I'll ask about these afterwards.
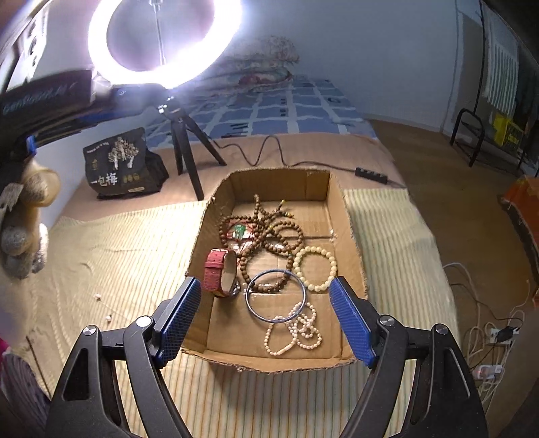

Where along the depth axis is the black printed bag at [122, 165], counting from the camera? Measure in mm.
378
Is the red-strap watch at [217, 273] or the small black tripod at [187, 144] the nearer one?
red-strap watch
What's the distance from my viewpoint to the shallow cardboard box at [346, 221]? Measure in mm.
235
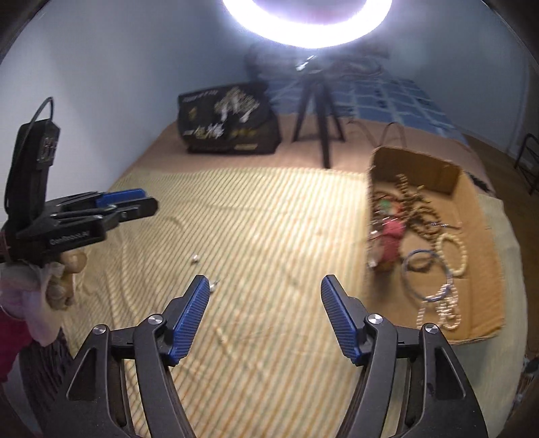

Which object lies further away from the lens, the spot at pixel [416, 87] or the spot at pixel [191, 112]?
spot at pixel [416, 87]
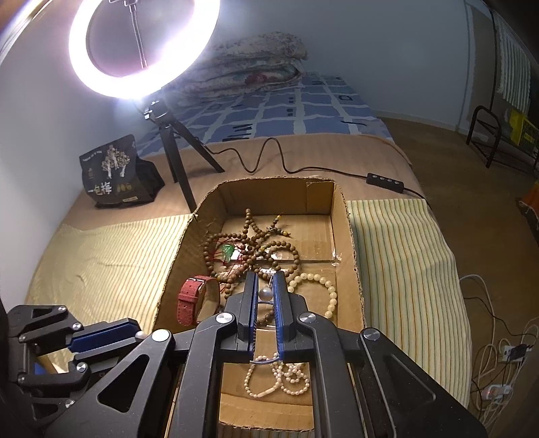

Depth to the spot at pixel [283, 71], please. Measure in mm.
805
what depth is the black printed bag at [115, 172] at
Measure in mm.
359
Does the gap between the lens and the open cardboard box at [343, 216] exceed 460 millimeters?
No.
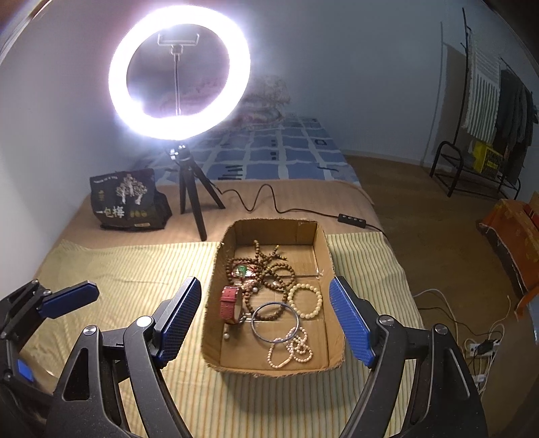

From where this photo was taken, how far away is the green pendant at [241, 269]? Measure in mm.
357
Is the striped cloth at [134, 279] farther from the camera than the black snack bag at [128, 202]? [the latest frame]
No.
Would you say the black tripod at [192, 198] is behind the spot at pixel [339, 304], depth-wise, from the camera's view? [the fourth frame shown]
Yes.
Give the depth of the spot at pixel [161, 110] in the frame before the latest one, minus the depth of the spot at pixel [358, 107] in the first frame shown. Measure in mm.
-1064
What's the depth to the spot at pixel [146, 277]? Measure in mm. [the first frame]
275
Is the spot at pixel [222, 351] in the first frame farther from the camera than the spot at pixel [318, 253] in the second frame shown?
No.
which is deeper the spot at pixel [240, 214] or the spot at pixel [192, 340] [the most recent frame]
spot at pixel [240, 214]
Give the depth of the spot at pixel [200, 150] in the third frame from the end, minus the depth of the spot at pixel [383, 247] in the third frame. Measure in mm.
222
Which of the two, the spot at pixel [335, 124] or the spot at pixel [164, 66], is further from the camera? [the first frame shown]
spot at pixel [335, 124]
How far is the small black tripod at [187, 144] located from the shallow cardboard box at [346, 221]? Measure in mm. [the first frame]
302
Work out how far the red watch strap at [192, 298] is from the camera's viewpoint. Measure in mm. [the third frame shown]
171
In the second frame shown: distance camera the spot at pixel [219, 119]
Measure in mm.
391
